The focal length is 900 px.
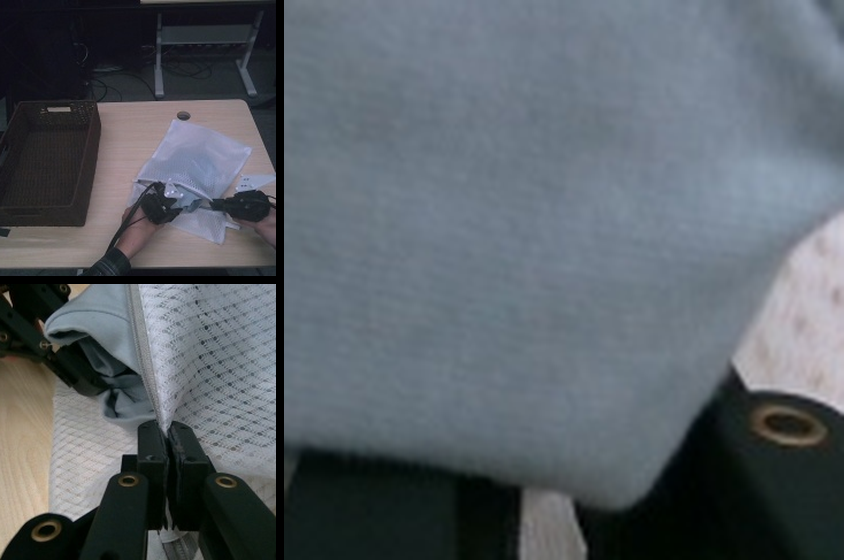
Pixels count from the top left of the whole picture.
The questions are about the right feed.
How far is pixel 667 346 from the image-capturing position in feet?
0.236

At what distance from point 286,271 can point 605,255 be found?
0.079 ft

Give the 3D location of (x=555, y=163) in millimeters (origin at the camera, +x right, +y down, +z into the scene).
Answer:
(-1, -9, 67)

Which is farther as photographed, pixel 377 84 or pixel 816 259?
pixel 816 259

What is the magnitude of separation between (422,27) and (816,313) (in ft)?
0.273

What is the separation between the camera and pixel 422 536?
0.061 meters

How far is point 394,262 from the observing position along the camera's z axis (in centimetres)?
6.7

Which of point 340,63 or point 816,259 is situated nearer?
point 340,63

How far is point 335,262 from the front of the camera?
66 mm

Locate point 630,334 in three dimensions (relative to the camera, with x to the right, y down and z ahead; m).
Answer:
(0.005, 0.004, 0.070)

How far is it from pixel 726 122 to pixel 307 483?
0.041 metres

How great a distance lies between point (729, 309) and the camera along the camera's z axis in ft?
0.242

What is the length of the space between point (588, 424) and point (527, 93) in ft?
0.085

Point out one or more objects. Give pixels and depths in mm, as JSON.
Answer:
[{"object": "garment", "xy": [298, 76], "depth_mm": 64}]

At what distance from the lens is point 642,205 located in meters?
0.068

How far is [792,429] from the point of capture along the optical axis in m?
0.077

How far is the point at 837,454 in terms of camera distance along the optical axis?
7.2cm
